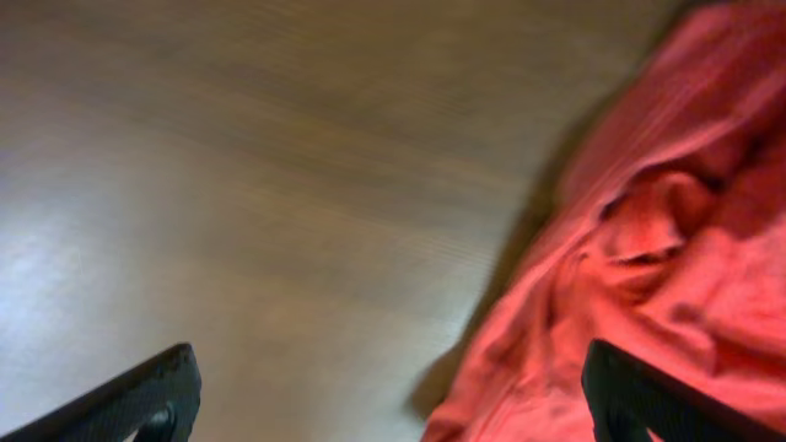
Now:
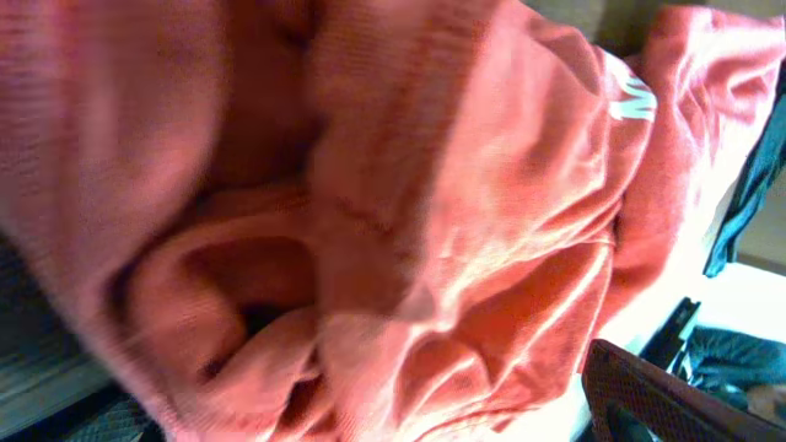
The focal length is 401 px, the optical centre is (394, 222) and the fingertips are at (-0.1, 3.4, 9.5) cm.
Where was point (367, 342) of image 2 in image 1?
[695, 268]
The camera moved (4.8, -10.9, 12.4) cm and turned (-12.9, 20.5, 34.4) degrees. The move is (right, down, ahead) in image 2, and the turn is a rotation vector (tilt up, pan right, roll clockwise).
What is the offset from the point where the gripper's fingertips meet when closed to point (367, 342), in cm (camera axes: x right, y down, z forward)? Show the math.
Same point in image 1: (695, 268)
Lens distortion: small
With the camera's turn undone = (695, 268) rotated by (12.9, -20.5, -34.4) degrees = (479, 64)
Disparity in y = 64 - 342 = -278 px
Pixels from centre = 64 - 222 = -158 px
Depth = (focal length * move down - pixels from centre * move ahead) / disparity = (401 * (-10.9) - (-158) * 12.4) / (-278) = (-4370.9 - (-1959.2)) / (-278) = -2411.7 / (-278) = 8.7 cm
Right of the camera = (x - centre x) * depth / focal length = (367 - 394) * 8.7 / 401 = -0.6 cm
Down from the camera = (y - centre y) * depth / focal length = (342 - 222) * 8.7 / 401 = 2.6 cm
From the fingertips = (right, down, depth) - fingertips = (-0.6, 2.6, 8.7) - (-0.1, 3.4, 9.5) = (-0.5, -0.8, -0.8) cm
Would the fingertips close on that exact spot? maybe
